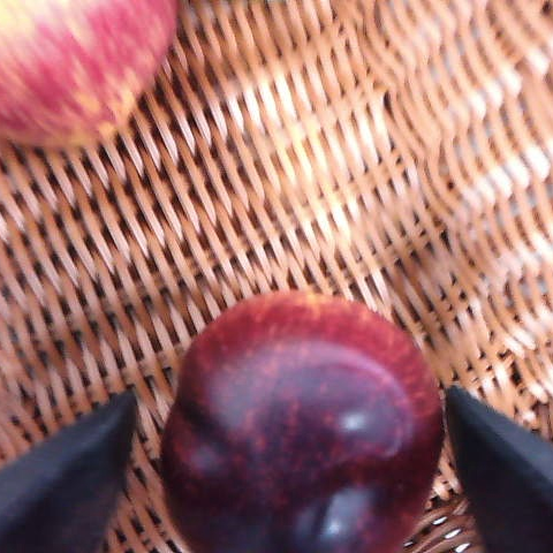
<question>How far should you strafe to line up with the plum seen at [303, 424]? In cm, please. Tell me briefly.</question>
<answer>0.1 cm to the right, roughly.</answer>
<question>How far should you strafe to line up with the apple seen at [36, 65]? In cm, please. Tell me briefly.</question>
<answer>5.0 cm to the left, roughly.</answer>
